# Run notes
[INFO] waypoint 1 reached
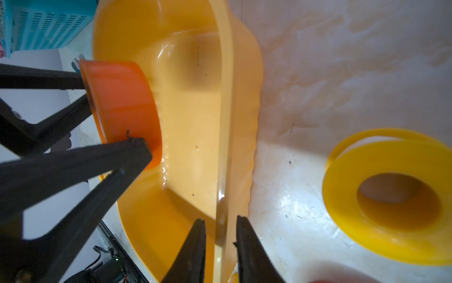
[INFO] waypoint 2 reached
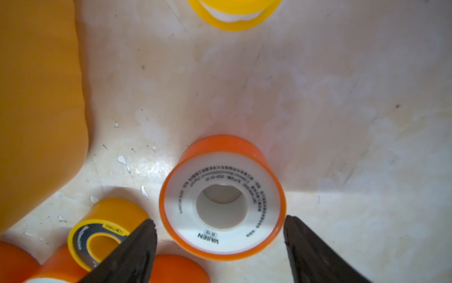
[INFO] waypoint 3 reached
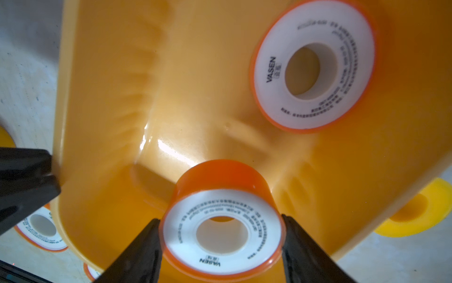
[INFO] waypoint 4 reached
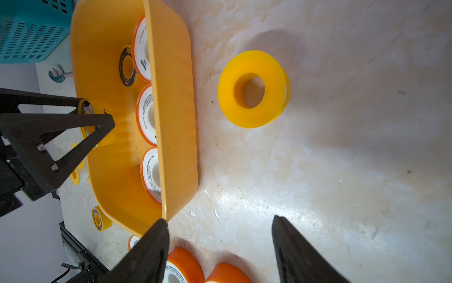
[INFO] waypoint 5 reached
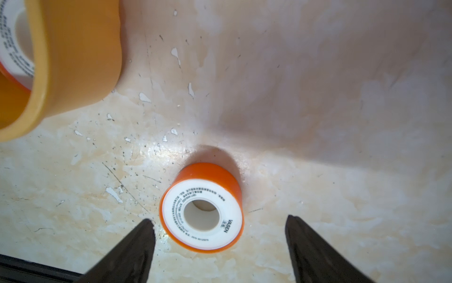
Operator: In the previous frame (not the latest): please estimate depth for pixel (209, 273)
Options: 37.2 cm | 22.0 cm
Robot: 22.0 cm
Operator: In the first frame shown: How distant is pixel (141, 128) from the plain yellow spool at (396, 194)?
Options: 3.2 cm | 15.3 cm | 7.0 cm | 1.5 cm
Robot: 15.3 cm
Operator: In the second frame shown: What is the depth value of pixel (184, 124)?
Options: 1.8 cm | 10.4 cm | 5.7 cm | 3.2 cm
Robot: 10.4 cm
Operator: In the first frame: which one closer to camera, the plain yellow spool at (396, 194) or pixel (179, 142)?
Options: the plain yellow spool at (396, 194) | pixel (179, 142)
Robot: the plain yellow spool at (396, 194)
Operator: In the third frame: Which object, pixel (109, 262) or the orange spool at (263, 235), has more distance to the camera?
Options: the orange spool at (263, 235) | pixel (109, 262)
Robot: pixel (109, 262)
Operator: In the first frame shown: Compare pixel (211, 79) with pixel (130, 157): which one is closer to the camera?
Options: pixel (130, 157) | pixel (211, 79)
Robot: pixel (130, 157)
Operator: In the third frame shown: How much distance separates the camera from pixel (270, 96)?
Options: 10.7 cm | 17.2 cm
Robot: 10.7 cm
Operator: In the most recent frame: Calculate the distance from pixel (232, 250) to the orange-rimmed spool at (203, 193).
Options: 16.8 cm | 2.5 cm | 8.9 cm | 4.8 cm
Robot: 8.9 cm
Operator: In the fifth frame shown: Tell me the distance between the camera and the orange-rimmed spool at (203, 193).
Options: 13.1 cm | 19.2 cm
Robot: 13.1 cm
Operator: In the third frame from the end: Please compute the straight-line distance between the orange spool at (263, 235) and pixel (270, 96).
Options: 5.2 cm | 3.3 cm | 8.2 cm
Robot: 8.2 cm
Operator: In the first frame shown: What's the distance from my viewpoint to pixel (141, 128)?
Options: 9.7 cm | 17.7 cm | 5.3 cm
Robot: 9.7 cm
